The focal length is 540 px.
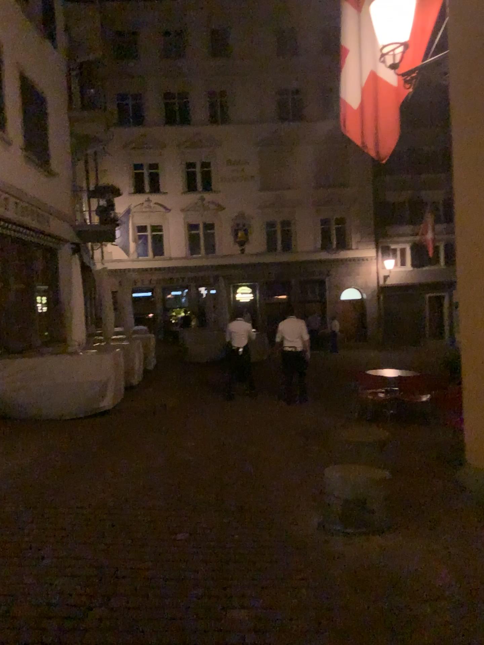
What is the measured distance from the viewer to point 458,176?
4.39 meters

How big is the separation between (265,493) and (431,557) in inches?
63.3

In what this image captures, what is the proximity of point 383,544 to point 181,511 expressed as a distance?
5.09ft

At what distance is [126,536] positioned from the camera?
371cm

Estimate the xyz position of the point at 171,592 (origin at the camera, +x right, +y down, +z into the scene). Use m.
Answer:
(-0.39, 1.56, 3.02)

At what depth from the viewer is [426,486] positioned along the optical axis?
4473mm

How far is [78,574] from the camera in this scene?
319cm

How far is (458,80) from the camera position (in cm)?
423

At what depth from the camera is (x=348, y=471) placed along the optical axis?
160 inches

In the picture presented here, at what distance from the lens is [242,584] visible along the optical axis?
10.2ft

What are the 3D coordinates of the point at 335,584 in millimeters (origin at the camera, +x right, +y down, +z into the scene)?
(540, 1541, 3064)

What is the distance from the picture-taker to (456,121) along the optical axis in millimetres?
4340

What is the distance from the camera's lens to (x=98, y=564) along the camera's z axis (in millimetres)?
3309

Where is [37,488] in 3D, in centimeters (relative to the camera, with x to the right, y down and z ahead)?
(-178, 152, 468)
